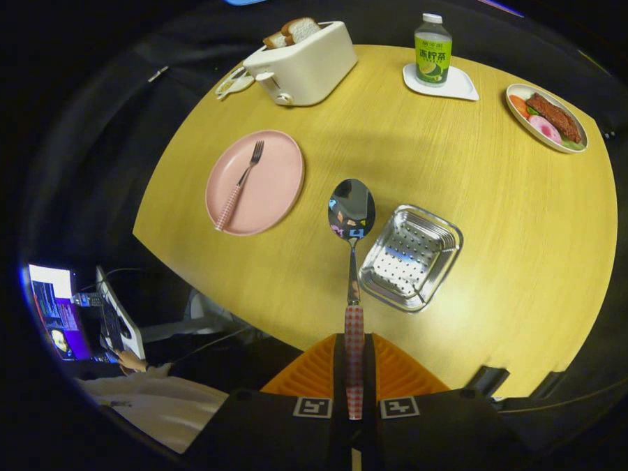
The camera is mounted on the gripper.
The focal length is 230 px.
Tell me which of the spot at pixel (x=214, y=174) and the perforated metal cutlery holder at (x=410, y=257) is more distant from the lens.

The spot at pixel (x=214, y=174)

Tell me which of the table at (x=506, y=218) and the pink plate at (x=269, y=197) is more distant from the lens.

The pink plate

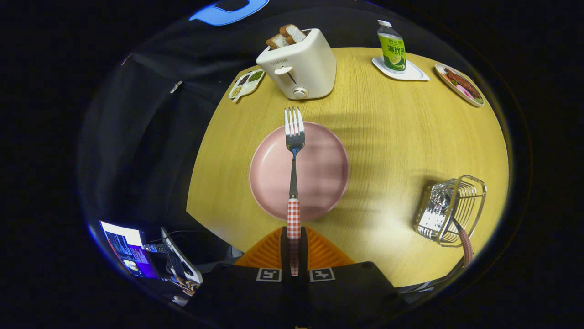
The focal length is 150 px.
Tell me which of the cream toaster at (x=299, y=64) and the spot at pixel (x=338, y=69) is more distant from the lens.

The spot at pixel (x=338, y=69)

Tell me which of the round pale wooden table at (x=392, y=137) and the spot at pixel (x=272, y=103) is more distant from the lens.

The spot at pixel (x=272, y=103)

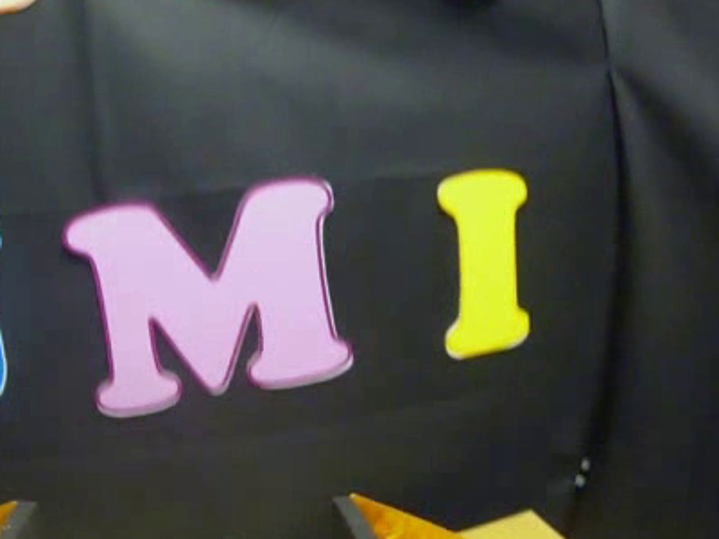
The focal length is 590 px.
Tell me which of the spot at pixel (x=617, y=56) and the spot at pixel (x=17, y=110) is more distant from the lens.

The spot at pixel (x=617, y=56)

